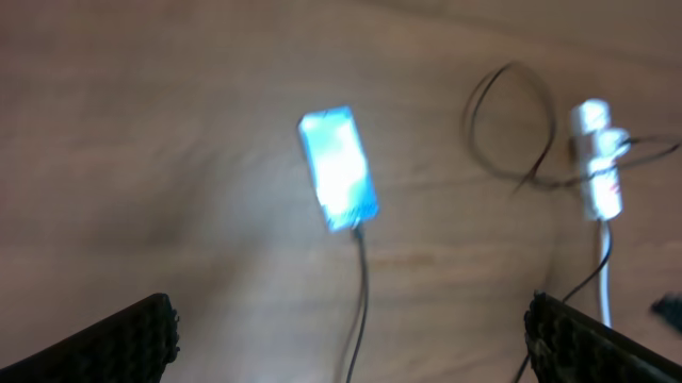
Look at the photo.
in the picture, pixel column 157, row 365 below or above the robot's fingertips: below
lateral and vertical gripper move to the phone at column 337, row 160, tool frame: 0.006m to the left, 0.098m down
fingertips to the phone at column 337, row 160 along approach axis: 0.379m
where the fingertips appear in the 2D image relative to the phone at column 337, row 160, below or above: below
